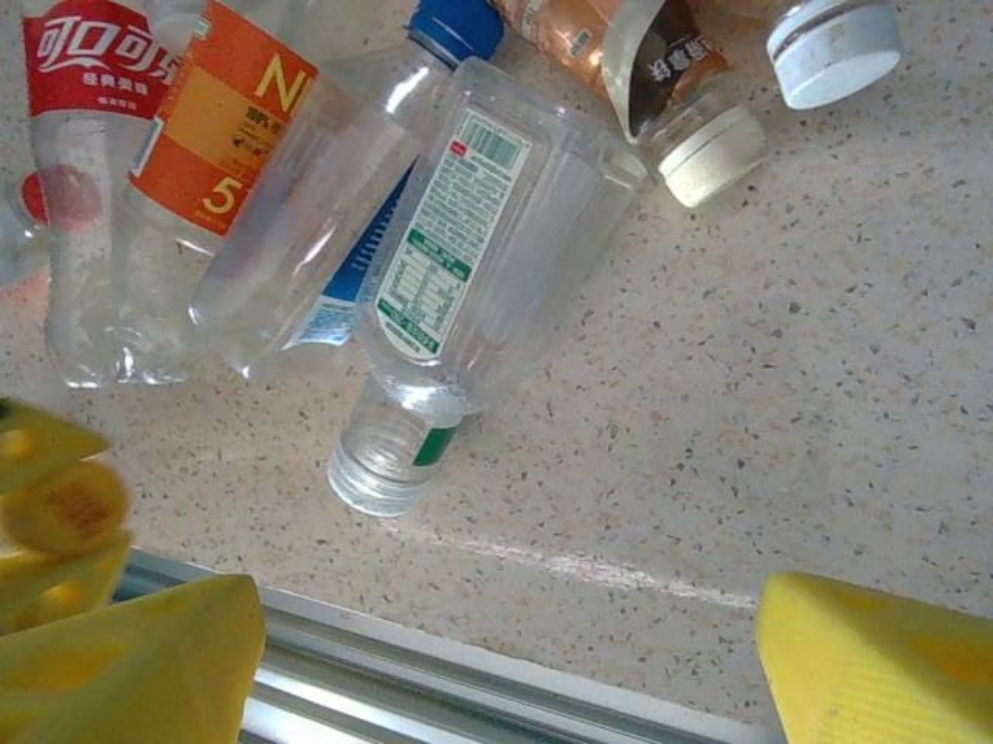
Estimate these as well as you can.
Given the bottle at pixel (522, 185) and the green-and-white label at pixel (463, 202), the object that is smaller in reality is the green-and-white label.
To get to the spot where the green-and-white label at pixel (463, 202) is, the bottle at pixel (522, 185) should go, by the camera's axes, 0.017 m to the left, 0.002 m down and 0.009 m forward.
